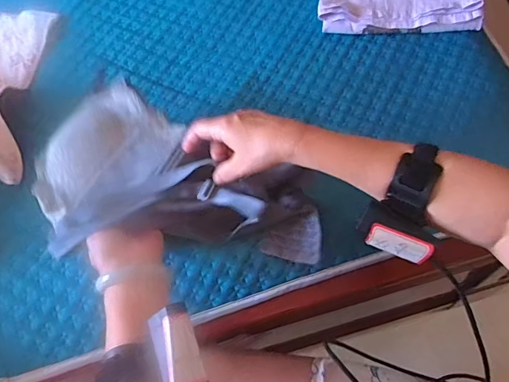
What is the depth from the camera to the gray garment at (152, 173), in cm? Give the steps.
Edges: (35, 166), (308, 171)
Physical span across the line of sight ≈ 30.2 cm
Span in pixels = √((308 - 35)² + (171 - 166)²) = 273 px
Focal length ≈ 440 px
Depth = focal length · physical span / span in pixels = 440 · 30.2 / 273 = 48.7 cm
